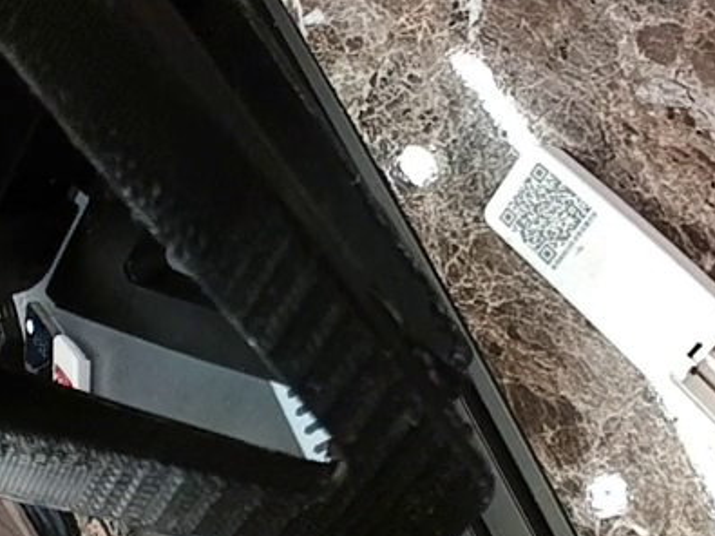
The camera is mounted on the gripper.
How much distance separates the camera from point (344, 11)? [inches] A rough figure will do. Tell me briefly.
11 inches.
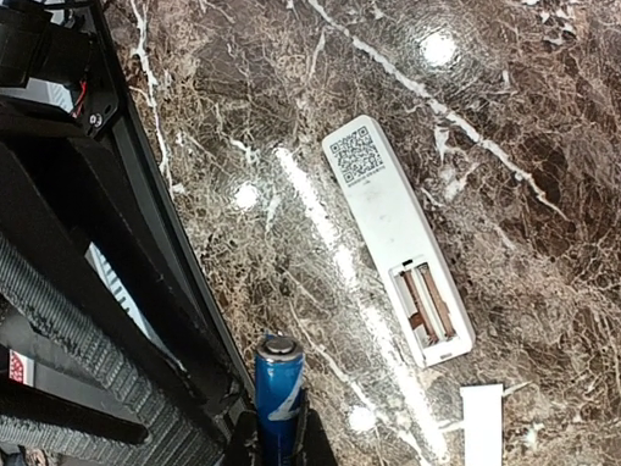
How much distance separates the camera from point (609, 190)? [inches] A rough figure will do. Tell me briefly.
8 inches.
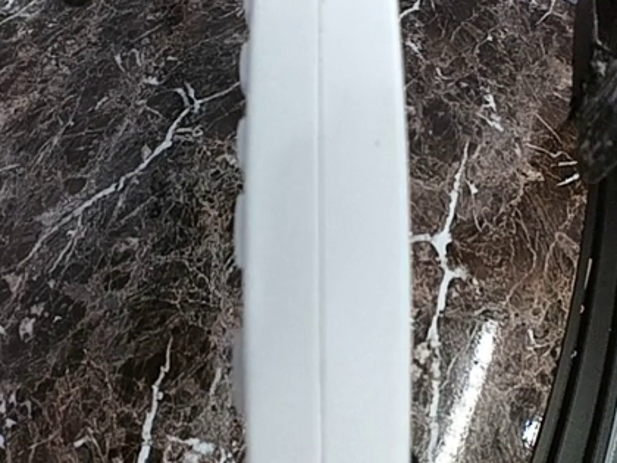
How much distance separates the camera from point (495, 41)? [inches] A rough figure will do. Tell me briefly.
19 inches.
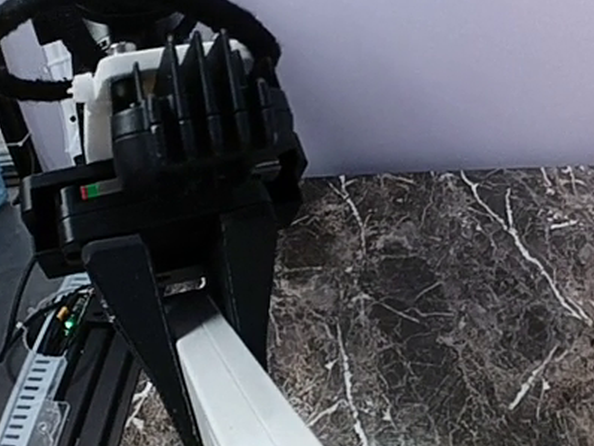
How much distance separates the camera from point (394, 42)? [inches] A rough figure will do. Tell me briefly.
24 inches.
